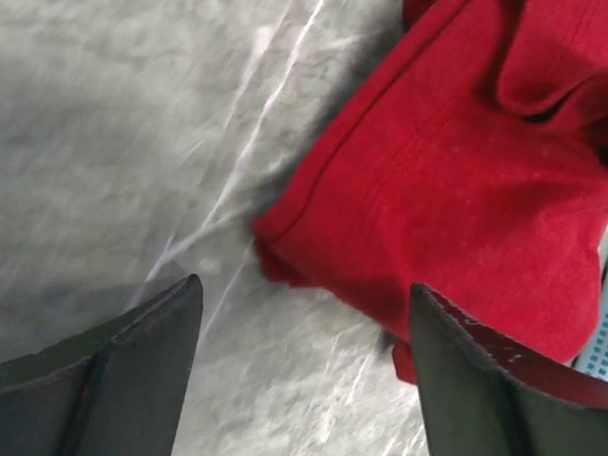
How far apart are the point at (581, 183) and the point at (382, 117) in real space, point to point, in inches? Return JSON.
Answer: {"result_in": 2.9}
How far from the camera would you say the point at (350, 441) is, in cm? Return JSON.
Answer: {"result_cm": 24.9}
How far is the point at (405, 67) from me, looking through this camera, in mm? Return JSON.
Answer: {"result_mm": 156}
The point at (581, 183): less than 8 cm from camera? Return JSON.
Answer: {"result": false}
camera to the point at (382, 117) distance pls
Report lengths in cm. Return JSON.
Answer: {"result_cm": 15.8}
